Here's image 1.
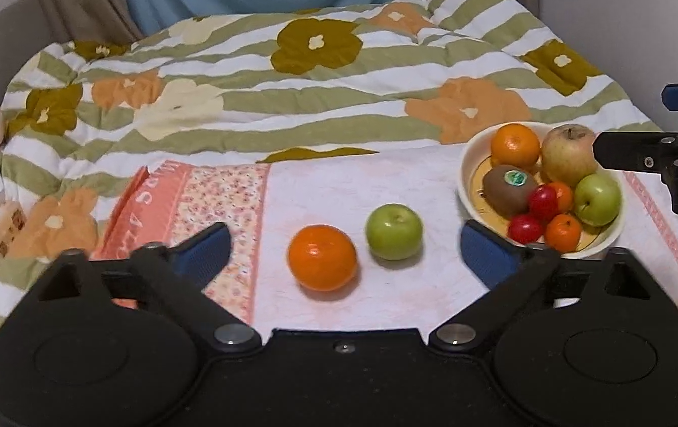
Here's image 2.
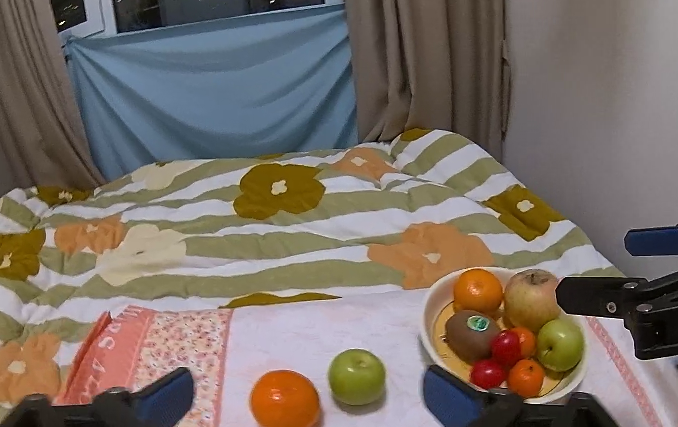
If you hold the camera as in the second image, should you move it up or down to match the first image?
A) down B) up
A)
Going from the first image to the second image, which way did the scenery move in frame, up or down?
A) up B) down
B)
